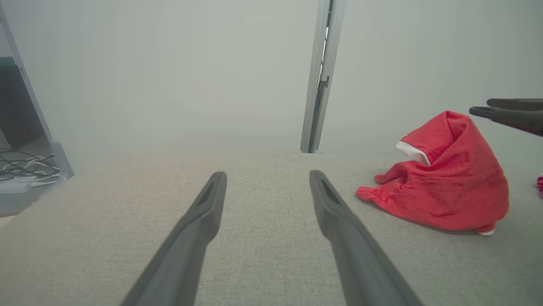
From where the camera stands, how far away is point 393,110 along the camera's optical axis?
0.700 meters

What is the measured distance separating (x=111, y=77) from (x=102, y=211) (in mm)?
589

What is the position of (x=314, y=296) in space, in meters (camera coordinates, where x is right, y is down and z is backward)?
(0.042, 0.125, -0.195)

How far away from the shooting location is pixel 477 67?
0.617 meters

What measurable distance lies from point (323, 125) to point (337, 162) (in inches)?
13.46

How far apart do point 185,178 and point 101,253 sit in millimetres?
157

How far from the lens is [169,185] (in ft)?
1.098

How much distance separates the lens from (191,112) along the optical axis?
0.717 m

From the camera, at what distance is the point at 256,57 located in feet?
2.066

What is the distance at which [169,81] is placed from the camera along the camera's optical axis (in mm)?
668

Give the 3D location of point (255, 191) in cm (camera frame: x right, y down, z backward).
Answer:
(-2.3, 4.4, -32.5)

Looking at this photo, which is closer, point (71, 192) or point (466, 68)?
point (71, 192)

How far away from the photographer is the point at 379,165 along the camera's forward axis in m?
0.425

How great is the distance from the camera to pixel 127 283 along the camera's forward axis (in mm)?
198

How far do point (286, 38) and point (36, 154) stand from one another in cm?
161.8

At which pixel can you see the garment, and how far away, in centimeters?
[441,182], 25.6 centimeters

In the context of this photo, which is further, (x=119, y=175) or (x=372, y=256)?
(x=119, y=175)

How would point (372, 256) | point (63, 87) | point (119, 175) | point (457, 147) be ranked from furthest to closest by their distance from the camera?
1. point (63, 87)
2. point (119, 175)
3. point (457, 147)
4. point (372, 256)
